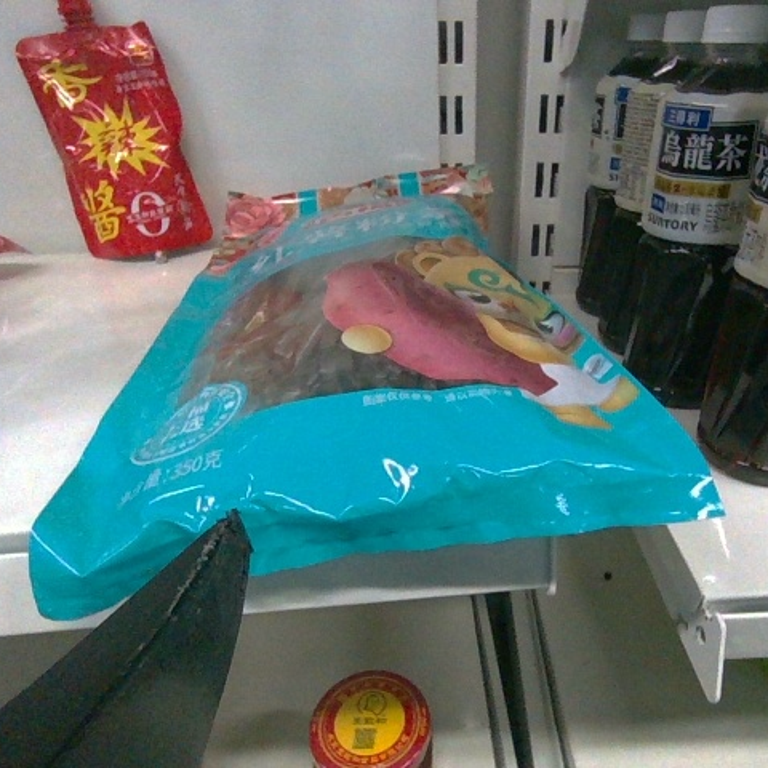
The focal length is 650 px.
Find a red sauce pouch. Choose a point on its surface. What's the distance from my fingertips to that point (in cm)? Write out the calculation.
Where the fingertips would meet: pixel (510, 545), depth ≈ 10.0 cm
Red sauce pouch: pixel (114, 135), depth ≈ 45.0 cm
Ahead = object depth − fingertip depth = 45.0 − 10.0 = 35.0 cm
Right of the fingertips ≈ -24.7 cm
Down from the fingertips ≈ -20.8 cm
Straight-line distance = √(ahead² + right² + down²) = √(35.0² + (-24.7)² + (-20.8)²) = 47.6 cm
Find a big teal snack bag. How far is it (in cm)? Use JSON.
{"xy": [391, 434], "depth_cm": 20.3}
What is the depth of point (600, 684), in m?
0.502
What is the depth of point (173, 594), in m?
0.079
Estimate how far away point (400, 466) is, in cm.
19.3
